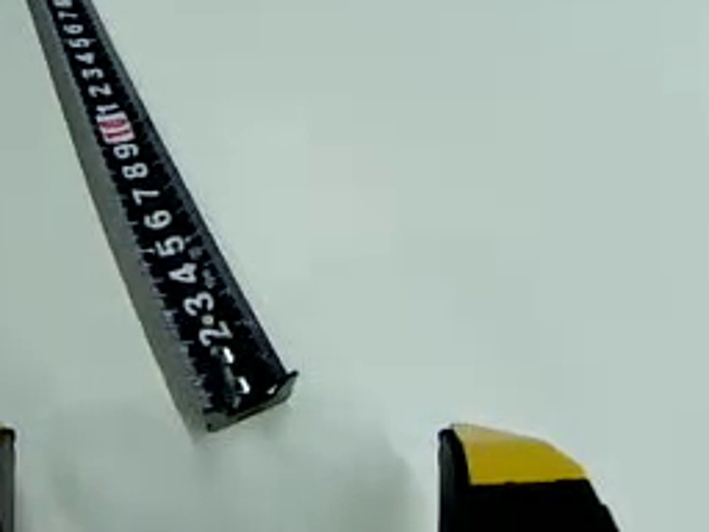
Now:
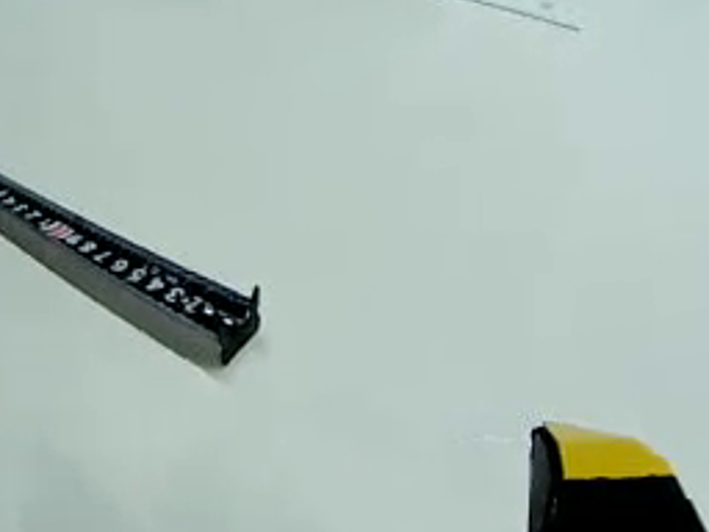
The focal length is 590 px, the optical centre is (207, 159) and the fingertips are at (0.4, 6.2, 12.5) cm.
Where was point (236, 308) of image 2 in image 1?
[265, 372]
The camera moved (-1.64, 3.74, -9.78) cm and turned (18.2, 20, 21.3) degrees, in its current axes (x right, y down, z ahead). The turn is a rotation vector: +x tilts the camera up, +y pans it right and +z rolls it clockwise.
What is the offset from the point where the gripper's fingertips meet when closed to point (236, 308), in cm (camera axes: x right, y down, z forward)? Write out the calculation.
In image 1: (265, 372)
Lens distortion: small
With the camera's turn undone = (265, 372) rotated by (-18.2, -20, -21.3) degrees = (179, 614)
Shift in y = 614 - 308 = 306 px
Pixels from centre = 614 - 159 = 455 px
Depth = (focal length · move down - pixels from centre · move ahead) / shift = (590 · 3.74 - 455 · (-9.78)) / 306 = (2206.6 - (-4449.9)) / 306 = 6656.5 / 306 = 21.8 cm
Right of the camera ≈ 1.1 cm
Down from the camera ≈ 5.7 cm
From the fingertips = (right, down, depth) - fingertips = (1.1, 5.7, 21.8) - (0.4, 6.2, 12.5) = (0.7, -0.5, 9.3) cm
Would the fingertips close on that exact spot? no
